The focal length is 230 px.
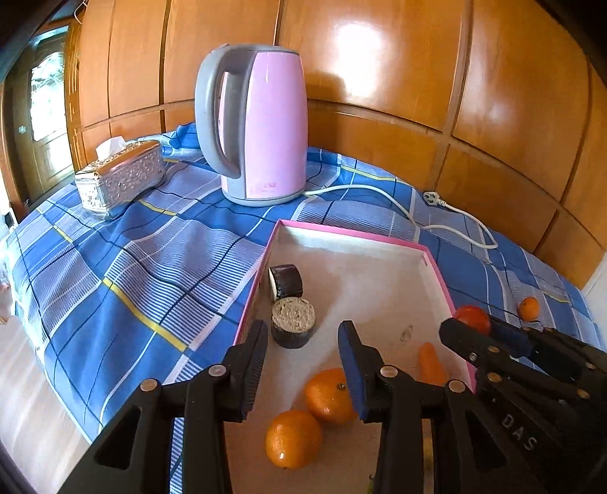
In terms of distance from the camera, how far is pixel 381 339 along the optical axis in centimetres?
19.2

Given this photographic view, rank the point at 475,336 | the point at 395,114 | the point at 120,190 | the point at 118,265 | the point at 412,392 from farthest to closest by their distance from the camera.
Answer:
the point at 395,114 > the point at 120,190 > the point at 118,265 > the point at 475,336 > the point at 412,392

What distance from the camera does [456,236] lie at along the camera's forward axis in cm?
35.0

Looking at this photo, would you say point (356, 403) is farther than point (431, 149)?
No

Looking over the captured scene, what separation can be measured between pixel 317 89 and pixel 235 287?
0.43 metres

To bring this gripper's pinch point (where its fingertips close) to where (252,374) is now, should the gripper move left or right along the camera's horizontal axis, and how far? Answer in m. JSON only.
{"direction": "left", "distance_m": 0.019}

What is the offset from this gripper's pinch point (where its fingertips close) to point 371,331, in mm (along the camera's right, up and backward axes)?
(63, -26, -67)

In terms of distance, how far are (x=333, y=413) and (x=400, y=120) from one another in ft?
1.64

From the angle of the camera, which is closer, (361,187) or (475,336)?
(475,336)

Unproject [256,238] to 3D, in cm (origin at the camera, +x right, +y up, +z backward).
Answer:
(-5.5, 3.2, -28.2)

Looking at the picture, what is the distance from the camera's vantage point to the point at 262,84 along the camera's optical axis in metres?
0.23

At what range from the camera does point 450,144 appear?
0.37m

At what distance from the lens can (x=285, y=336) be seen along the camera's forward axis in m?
0.17

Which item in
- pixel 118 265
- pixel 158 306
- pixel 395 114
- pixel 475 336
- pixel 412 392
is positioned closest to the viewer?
pixel 412 392

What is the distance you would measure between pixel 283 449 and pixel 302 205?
29.8 centimetres

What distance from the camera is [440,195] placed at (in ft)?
1.45

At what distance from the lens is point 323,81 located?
37.4 centimetres

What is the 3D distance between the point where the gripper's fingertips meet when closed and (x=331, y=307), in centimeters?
8.7

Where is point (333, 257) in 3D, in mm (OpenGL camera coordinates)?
(36, 9, -265)

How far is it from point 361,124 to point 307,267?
1.170ft

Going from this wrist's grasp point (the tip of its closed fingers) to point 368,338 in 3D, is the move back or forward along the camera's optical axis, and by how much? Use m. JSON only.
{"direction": "forward", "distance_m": 0.062}

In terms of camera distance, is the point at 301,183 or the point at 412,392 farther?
the point at 301,183

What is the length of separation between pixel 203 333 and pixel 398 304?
7.41 inches

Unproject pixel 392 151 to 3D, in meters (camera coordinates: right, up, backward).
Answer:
(0.193, 0.238, -0.425)

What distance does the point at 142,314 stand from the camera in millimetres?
178

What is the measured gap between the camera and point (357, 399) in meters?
0.07

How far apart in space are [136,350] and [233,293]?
10.8 centimetres
